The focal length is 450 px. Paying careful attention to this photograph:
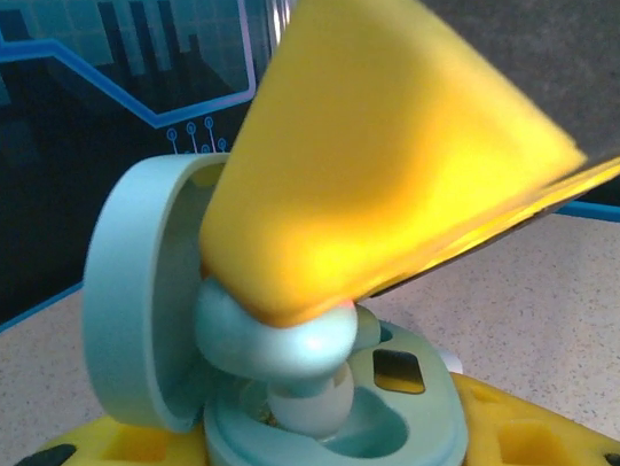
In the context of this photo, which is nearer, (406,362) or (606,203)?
(406,362)

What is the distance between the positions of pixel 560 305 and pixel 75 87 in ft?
1.891

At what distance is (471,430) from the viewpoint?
0.208ft

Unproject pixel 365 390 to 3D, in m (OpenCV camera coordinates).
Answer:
(0.008, 0.024, 0.068)

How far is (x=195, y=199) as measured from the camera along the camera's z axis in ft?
0.218

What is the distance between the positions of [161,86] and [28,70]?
0.552 ft

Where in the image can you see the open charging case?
(337,452)

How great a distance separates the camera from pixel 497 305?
16.67 inches

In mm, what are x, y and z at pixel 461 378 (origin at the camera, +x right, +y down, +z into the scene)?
(28, 26, 79)

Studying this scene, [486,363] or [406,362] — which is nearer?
[406,362]

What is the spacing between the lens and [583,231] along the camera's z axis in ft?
1.767

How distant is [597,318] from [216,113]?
22.99 inches

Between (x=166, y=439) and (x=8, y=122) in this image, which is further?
(x=8, y=122)

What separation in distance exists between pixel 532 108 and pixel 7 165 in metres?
0.563

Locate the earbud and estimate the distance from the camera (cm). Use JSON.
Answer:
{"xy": [295, 354], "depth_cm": 4.9}

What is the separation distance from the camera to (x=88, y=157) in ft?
1.823

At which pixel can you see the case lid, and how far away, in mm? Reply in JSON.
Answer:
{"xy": [138, 292], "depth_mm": 47}

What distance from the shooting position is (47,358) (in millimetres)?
420

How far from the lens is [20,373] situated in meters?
0.406

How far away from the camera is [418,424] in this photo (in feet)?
0.196
